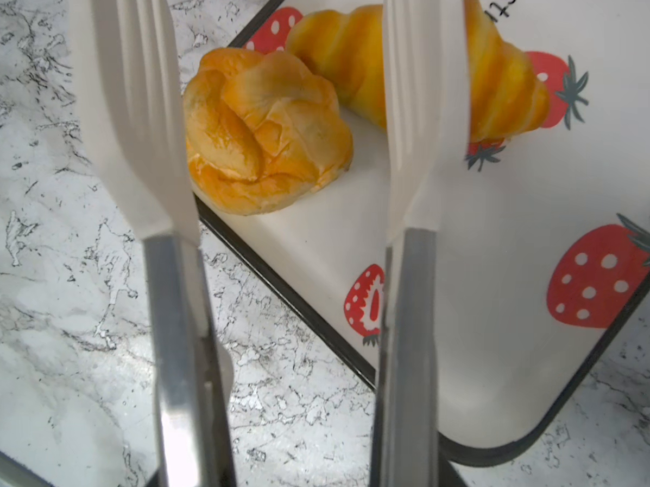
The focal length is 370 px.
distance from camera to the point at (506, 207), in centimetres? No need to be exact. 23cm
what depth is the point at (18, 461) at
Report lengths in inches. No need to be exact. 8in
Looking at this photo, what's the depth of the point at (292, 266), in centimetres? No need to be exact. 22cm
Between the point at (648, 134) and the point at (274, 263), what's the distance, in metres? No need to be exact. 0.24m
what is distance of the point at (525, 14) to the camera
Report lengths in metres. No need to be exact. 0.24m
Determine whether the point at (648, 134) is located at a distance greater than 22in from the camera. Nope
